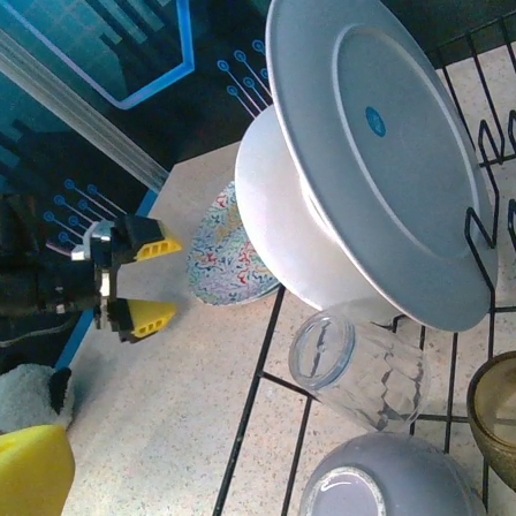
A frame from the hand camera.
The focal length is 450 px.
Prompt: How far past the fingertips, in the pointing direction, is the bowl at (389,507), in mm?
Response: About 89 mm

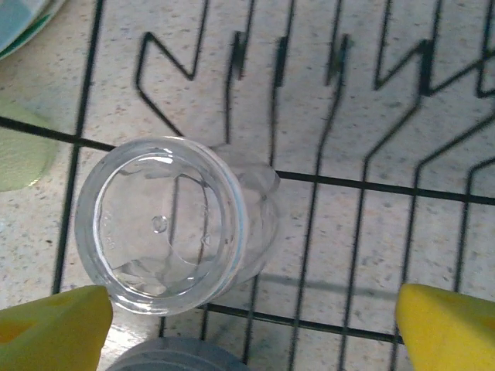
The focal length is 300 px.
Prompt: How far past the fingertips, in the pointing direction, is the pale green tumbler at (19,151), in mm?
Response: About 106 mm

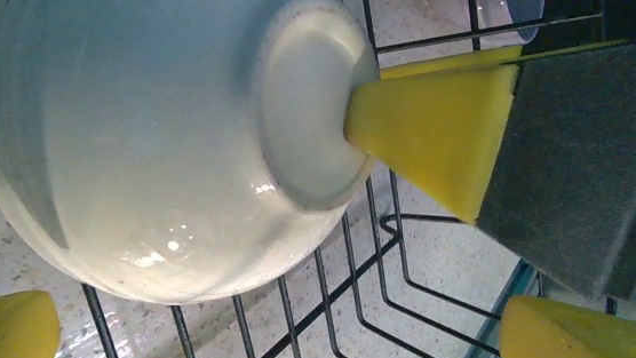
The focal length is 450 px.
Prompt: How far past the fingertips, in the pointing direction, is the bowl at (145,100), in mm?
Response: About 12 mm

